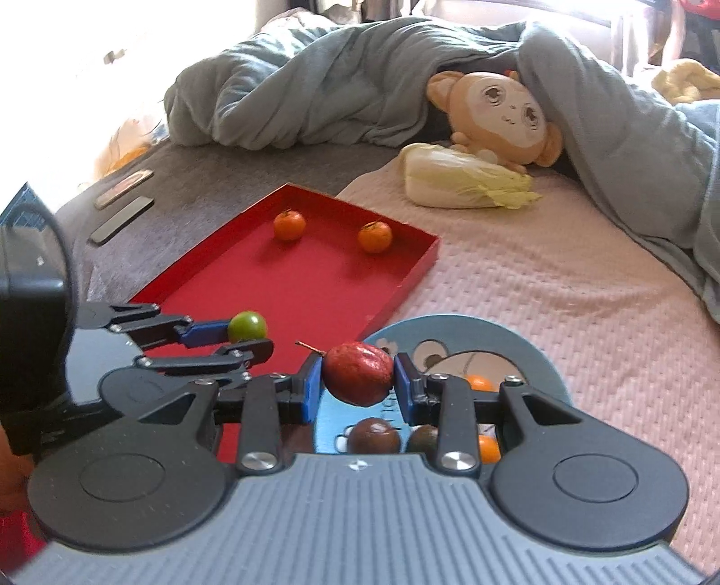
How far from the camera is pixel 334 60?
22.16 inches

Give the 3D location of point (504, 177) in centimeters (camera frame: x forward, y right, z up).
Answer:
(41.4, 19.9, 14.3)

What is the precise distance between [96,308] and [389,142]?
557mm

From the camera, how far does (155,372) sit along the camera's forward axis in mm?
146

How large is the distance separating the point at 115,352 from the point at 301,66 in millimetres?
576

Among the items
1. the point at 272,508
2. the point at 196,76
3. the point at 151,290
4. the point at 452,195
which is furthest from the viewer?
the point at 196,76

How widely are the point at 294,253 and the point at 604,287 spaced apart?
1.248 ft

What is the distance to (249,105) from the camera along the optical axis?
0.525m

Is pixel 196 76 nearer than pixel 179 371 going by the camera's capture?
No

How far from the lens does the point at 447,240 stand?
39.9cm

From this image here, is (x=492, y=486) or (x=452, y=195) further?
(x=452, y=195)

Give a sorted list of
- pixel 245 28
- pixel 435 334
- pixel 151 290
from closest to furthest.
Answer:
pixel 435 334
pixel 151 290
pixel 245 28

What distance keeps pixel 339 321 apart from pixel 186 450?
0.275 metres

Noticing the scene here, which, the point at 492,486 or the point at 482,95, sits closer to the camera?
the point at 492,486

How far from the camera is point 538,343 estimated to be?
29.1cm

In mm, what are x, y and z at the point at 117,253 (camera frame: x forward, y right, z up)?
(454, -401, 47)

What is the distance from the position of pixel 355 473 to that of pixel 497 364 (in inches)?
10.03

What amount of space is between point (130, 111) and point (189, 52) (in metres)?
0.477

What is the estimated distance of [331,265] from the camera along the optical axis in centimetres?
38.4

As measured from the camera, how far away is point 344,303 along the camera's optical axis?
1.131ft

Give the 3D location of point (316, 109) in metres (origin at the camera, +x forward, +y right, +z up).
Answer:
(0.574, -0.079, 0.326)

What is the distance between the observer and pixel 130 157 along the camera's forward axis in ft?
4.422

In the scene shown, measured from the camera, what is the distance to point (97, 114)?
46.60 inches
